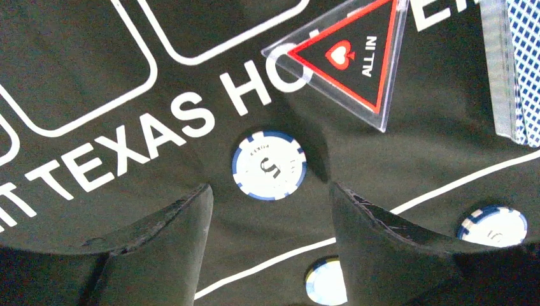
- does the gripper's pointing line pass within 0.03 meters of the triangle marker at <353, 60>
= No
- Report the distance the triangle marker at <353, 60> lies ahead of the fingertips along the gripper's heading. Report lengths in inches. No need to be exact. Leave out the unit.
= 1
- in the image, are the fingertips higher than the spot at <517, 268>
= Yes
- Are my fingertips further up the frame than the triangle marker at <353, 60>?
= No
